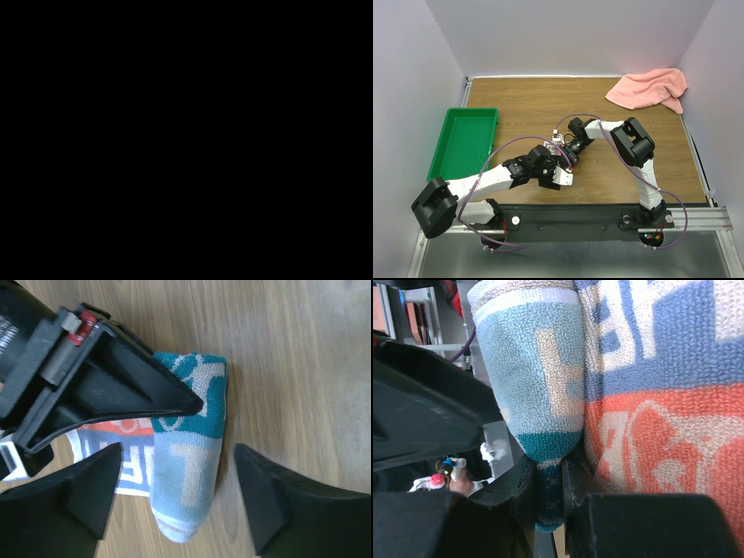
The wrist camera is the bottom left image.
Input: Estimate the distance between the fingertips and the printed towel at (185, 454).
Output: 17 mm.
